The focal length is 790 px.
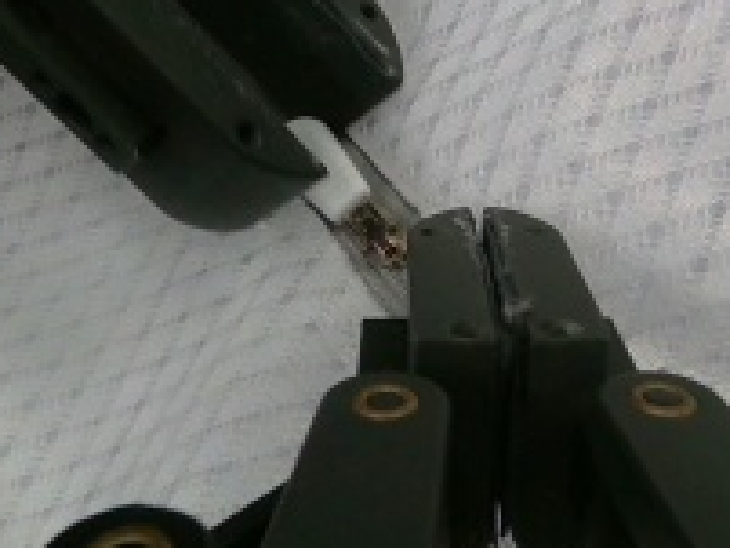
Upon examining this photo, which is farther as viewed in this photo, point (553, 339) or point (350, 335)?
point (350, 335)

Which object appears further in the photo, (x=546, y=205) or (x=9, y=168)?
(x=9, y=168)

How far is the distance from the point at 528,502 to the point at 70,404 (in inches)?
3.28

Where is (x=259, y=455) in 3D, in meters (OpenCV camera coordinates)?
(-0.014, 0.024, 0.108)

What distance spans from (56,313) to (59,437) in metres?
0.022

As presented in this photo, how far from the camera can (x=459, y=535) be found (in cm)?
8.0

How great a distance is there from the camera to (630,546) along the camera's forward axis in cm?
6.5

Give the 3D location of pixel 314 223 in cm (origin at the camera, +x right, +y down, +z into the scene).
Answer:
(-0.8, -0.8, 12.9)

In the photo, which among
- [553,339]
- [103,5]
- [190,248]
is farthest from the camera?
[190,248]

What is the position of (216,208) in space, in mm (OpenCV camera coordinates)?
(-22, -10, 118)

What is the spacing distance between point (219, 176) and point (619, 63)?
0.066 meters

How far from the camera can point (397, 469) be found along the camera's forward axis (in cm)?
6.2

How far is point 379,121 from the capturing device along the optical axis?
0.138 m

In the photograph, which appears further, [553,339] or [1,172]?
[1,172]

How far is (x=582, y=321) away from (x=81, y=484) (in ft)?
0.283

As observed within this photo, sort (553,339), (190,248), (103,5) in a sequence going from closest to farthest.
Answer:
(553,339) < (103,5) < (190,248)

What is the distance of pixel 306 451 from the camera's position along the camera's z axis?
6.6cm

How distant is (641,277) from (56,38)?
89 millimetres

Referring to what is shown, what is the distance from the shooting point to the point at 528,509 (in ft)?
0.257

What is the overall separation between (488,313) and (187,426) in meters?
0.062

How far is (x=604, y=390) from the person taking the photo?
0.231 feet

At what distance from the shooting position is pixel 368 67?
5.12 inches

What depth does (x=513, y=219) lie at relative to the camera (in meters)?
0.105
